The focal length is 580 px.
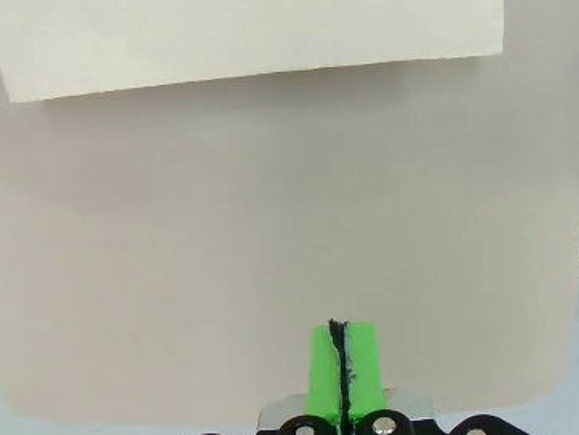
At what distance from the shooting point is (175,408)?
0.548 m

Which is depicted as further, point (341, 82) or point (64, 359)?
point (64, 359)

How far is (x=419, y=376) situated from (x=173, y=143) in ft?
1.010

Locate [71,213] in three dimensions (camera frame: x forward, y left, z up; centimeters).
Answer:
(47.9, 18.9, 0.3)

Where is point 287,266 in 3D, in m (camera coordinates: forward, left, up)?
(0.488, 0.002, -0.041)

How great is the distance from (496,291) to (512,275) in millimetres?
20

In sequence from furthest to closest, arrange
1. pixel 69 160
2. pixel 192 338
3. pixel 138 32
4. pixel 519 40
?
pixel 192 338 → pixel 69 160 → pixel 519 40 → pixel 138 32

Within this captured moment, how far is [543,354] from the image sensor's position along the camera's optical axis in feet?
1.679

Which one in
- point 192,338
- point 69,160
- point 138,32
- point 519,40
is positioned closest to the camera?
point 138,32

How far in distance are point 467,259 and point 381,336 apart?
0.104 meters

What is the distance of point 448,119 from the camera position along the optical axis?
438mm

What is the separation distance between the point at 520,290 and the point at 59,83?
1.349ft

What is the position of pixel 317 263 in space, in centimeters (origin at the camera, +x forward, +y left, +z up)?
(48.6, -2.3, -3.8)

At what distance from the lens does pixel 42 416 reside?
565mm

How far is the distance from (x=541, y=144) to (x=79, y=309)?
1.422 feet

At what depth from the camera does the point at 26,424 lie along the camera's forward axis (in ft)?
5.547

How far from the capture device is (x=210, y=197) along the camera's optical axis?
1.538 feet

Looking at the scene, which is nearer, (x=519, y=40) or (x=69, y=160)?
(x=519, y=40)

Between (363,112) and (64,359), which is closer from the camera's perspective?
(363,112)

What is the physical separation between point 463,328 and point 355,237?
0.446 feet

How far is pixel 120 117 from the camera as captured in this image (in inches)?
17.63

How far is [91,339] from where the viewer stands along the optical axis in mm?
523

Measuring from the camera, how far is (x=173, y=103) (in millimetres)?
443
